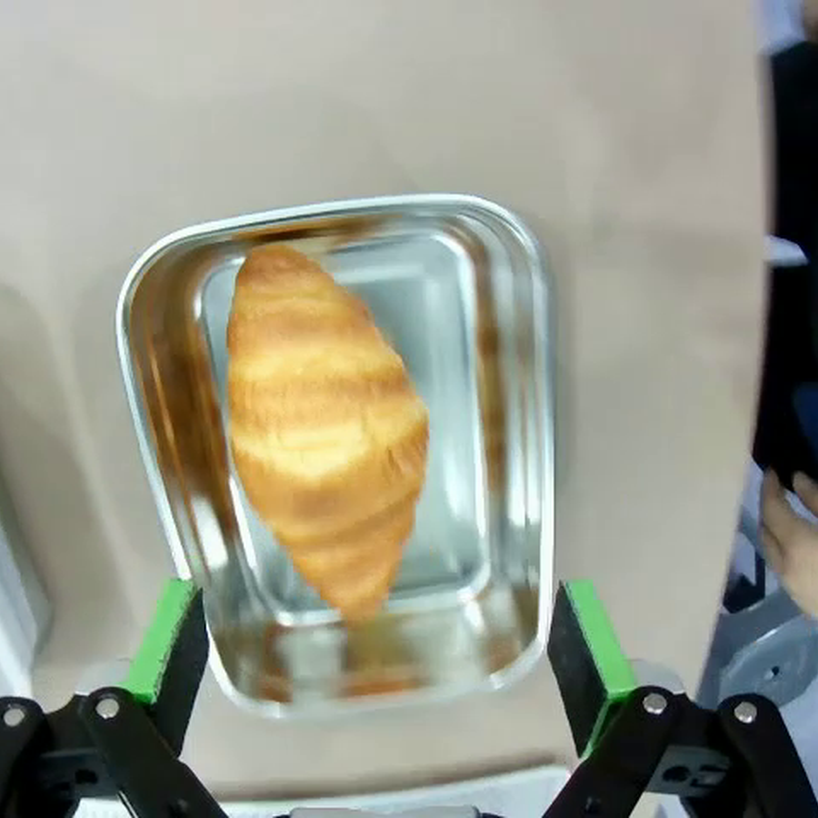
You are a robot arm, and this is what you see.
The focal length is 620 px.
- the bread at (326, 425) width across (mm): 67
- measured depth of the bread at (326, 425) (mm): 191
